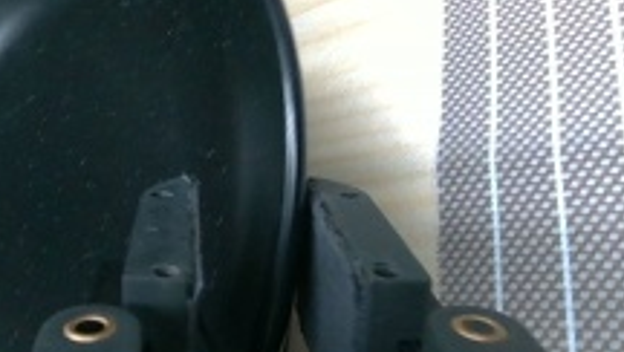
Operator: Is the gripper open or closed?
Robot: The gripper is partly open, with its fingers on either side of a dark rim.
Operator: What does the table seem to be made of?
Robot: It seems to be made of light-coloured wood.
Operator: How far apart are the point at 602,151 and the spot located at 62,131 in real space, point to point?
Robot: 6.0 in
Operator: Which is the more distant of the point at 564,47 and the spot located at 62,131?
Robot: The spot located at 62,131
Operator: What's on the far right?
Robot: A grey woven mat with pale stripes
